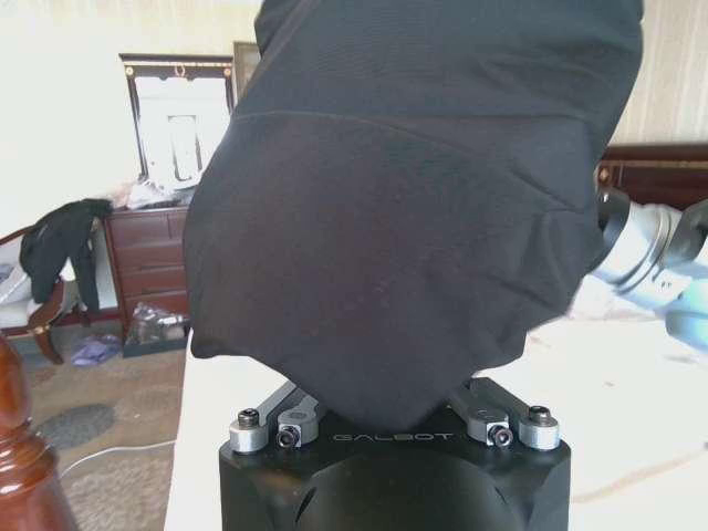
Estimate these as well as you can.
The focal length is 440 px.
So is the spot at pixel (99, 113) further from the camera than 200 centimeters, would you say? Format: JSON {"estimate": true}
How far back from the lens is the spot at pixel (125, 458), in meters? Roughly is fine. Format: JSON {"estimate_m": 1.76}
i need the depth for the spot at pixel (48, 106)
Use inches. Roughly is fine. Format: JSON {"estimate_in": 115}
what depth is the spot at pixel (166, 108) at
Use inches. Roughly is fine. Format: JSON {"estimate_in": 123}
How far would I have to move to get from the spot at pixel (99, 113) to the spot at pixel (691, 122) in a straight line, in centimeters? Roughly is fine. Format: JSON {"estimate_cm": 348}
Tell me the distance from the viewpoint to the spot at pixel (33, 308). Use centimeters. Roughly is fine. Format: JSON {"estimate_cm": 253}
